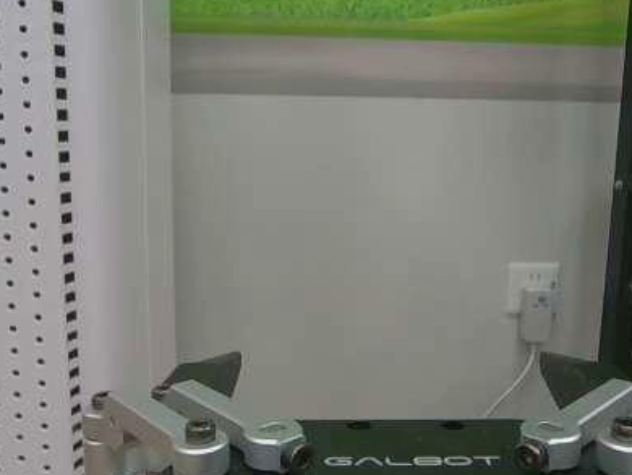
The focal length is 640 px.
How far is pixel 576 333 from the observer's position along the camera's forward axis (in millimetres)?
1027

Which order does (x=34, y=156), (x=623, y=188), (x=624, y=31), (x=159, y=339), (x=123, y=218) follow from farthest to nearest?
(x=624, y=31), (x=623, y=188), (x=159, y=339), (x=123, y=218), (x=34, y=156)

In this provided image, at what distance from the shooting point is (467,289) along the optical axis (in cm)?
100.7

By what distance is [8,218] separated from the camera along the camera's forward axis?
0.44 m

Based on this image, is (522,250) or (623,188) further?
(522,250)

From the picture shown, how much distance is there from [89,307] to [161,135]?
0.24 m

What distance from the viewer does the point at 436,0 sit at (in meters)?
0.92

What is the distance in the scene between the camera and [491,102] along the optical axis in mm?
951

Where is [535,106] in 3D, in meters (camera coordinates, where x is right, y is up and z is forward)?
(0.338, 0.202, 0.954)

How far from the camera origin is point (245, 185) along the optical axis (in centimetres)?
96.5

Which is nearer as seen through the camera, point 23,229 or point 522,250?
point 23,229

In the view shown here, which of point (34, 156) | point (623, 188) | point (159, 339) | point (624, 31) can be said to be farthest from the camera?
point (624, 31)

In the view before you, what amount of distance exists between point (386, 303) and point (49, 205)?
0.65 m

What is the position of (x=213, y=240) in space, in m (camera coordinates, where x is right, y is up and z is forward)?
(-0.154, -0.004, 0.980)

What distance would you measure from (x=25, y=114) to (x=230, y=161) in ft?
1.76

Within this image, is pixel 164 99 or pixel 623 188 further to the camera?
pixel 623 188

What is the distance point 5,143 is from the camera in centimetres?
42.7

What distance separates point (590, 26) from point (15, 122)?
32.82 inches

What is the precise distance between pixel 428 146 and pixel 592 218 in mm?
292

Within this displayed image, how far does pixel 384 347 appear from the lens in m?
1.02

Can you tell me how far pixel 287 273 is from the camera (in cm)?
99.3

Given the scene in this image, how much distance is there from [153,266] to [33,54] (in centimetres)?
24.8

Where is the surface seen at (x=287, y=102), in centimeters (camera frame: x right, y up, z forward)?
(-4.1, 19.9, 94.3)
